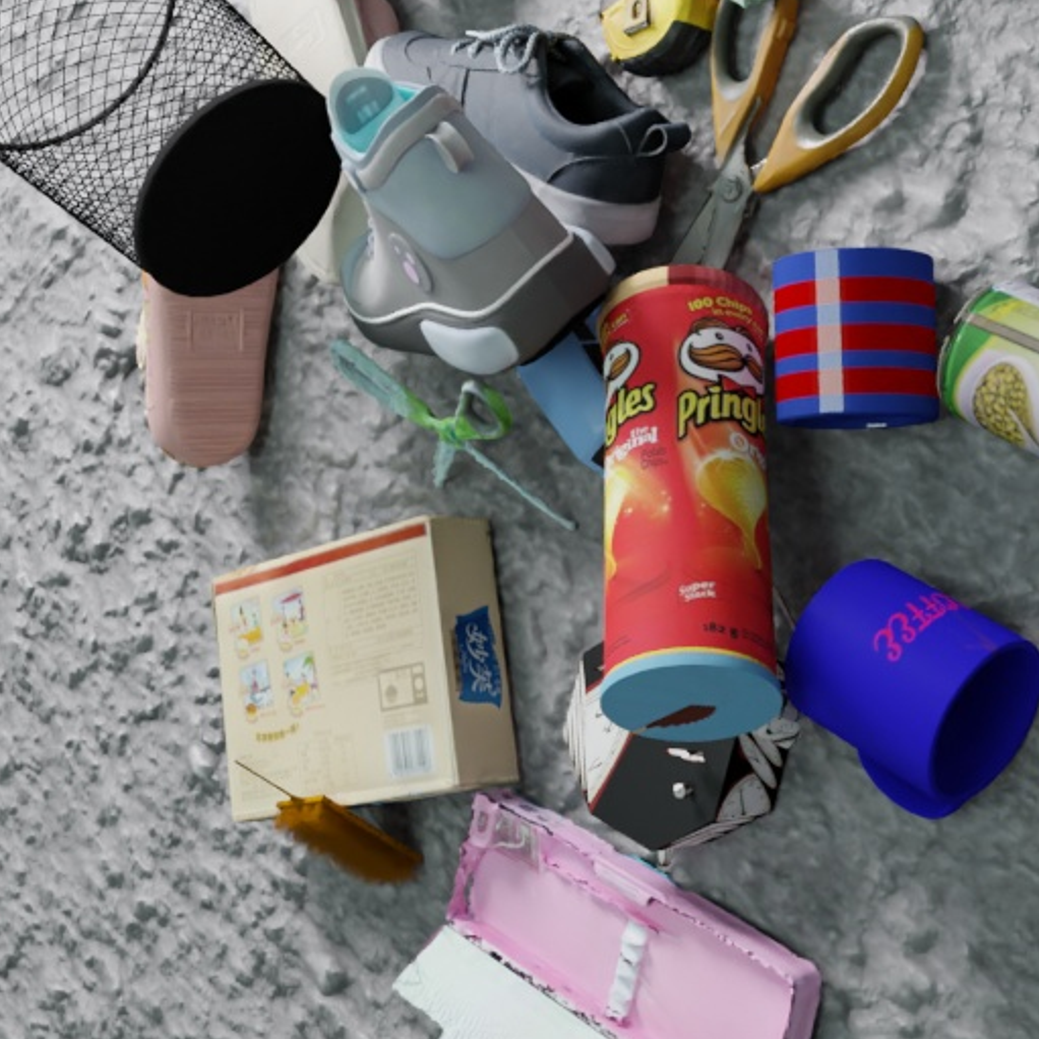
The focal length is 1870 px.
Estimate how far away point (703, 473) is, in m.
0.838
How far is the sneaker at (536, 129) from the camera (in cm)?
102.9
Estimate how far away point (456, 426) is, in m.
1.024
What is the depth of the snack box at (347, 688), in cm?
110.7
